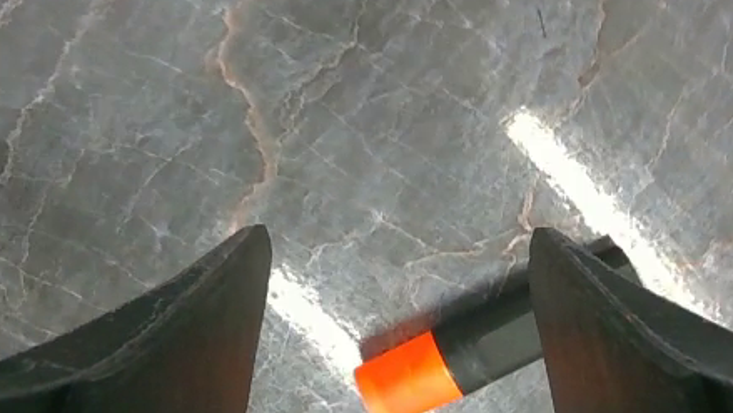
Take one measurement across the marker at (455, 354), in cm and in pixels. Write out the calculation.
Physical span ≈ 2.6 cm
Edges: (437, 325), (476, 389)
Span in pixels = √((476 − 437)² + (389 − 325)²) = 75 px
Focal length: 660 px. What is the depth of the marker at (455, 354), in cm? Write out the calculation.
Distance from the camera = focal length × physical span / span in pixels = 660 × 2.6 / 75 = 22.9 cm
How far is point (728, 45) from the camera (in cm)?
21.9
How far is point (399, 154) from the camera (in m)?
0.228
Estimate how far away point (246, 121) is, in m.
0.226
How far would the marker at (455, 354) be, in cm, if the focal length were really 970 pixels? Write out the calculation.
Distance from the camera = focal length × physical span / span in pixels = 970 × 2.6 / 75 = 33.6 cm
